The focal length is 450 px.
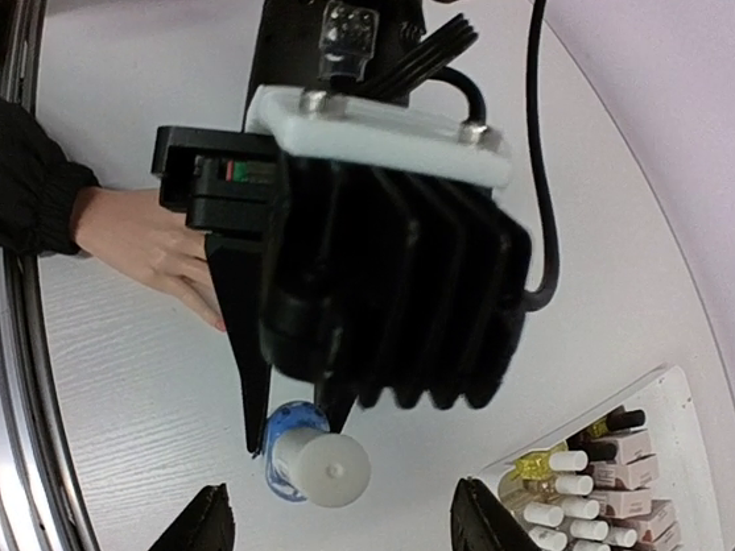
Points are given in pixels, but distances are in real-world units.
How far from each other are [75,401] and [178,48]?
364 mm

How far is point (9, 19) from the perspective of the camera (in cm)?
35.9

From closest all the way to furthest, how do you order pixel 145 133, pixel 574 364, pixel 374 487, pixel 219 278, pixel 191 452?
pixel 219 278, pixel 191 452, pixel 374 487, pixel 145 133, pixel 574 364

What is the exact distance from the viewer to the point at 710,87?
425 mm

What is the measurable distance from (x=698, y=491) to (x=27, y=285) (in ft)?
2.292

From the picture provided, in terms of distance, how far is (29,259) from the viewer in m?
0.305

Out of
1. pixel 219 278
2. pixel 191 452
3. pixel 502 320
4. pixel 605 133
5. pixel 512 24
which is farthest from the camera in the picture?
pixel 512 24

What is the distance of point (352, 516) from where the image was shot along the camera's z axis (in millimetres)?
310

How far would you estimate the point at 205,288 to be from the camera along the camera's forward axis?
317 millimetres

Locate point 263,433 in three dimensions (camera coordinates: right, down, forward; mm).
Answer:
(-34, 52, 140)

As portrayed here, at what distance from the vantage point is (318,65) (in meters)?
0.124

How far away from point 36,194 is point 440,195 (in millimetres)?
327

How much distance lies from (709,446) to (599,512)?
0.822 feet

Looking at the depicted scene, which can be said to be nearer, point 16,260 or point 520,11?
point 16,260

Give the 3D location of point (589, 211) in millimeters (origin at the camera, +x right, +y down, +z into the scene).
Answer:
(256, -74, 479)

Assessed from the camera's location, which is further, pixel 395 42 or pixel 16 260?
pixel 16 260

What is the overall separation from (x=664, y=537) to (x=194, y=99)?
0.594 metres

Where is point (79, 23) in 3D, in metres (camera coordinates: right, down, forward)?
(-0.329, -0.296, 0.395)

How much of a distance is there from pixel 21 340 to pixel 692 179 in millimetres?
759

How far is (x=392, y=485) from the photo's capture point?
326mm

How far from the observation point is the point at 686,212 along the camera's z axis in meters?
0.516

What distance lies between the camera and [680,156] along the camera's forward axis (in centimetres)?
50.2

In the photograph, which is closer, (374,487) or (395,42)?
(395,42)
